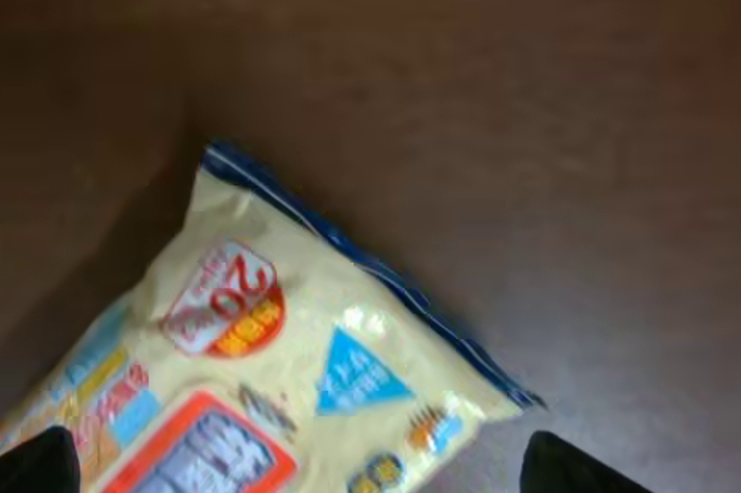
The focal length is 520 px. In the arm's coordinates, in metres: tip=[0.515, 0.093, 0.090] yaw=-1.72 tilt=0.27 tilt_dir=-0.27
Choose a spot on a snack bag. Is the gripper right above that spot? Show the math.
Snack bag: at (269, 399)
Where the gripper would land: (292, 357)
Offset right in the image ~ -0.007 m
Offset up in the image ~ -0.012 m
Image right, in the arm's axes = (cos(yaw), sin(yaw)) = (cos(-1.72), sin(-1.72)) = (-0.149, -0.989)
Image up, in the arm's axes = (-sin(yaw), cos(yaw)) = (0.989, -0.149)
Move = offset right * image right + offset up * image up = -0.007 * (-0.149, -0.989) + (-0.012) * (0.989, -0.149) = (-0.011, 0.009) m
Goal = tip + move = (0.515, 0.093) + (-0.011, 0.009) = (0.504, 0.102) m
Distance to move = sqrt((-0.011)**2 + 0.009**2) = 0.014 m
Lined up (within 0.02 m)? 0.014 < 0.02, so yes
